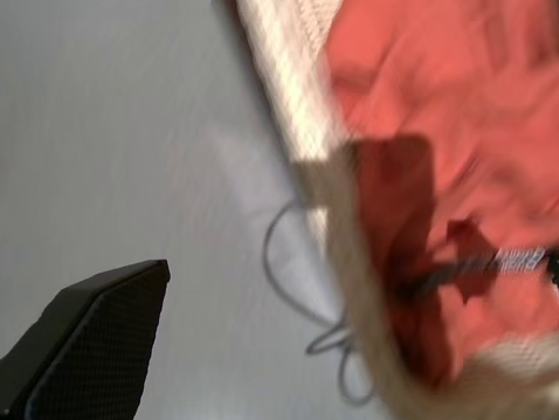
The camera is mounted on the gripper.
<question>Give a pixel on the coral-red garment, and its distance along the optical axis in cm.</question>
<answer>x=489, y=169, 22.8 centimetres</answer>
